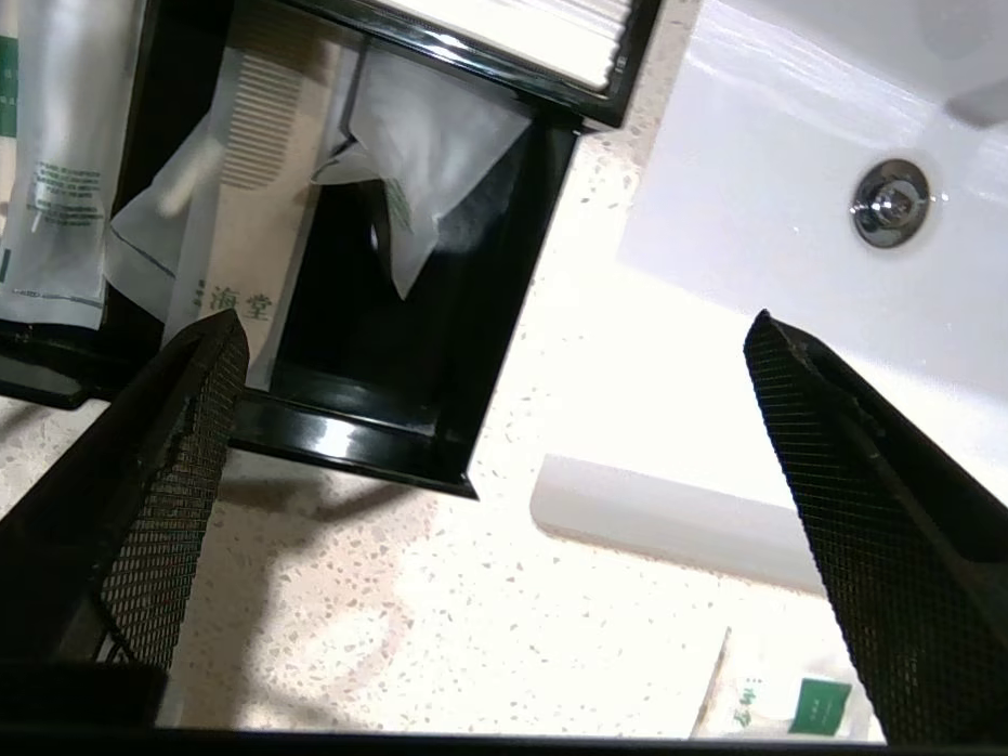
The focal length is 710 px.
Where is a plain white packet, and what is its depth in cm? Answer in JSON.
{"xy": [81, 10], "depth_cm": 20.6}
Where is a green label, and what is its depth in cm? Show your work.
Pixel: (0, 102)
Edges: (0, 135), (3, 36)
Span in pixels = sqrt((3 - 0)**2 + (135 - 36)**2) = 99 px
Physical span ~ 2.8 cm
Distance = focal length * physical span / span in pixels = 710 * 2.8 / 99 = 20.1 cm
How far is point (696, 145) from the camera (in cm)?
41.8
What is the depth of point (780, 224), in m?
0.447
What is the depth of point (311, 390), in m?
0.261
